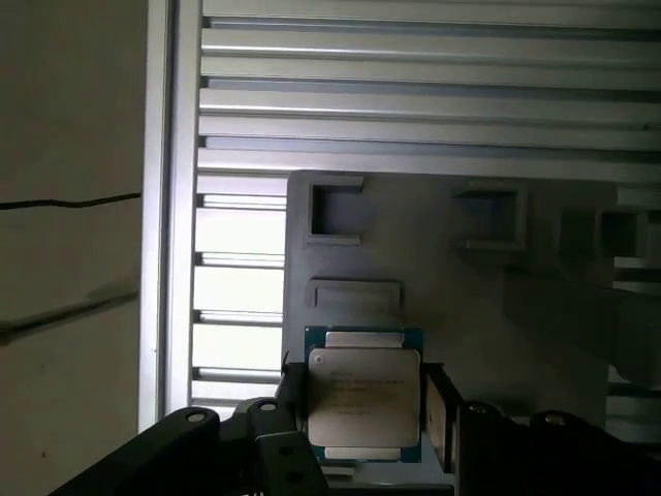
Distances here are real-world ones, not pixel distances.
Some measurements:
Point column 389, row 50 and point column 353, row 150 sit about 7 cm from each other.
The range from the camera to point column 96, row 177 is 110 cm.
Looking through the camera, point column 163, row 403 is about 28 cm away.
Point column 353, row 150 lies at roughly 27 cm from the camera.
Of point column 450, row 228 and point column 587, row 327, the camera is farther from point column 450, row 228.
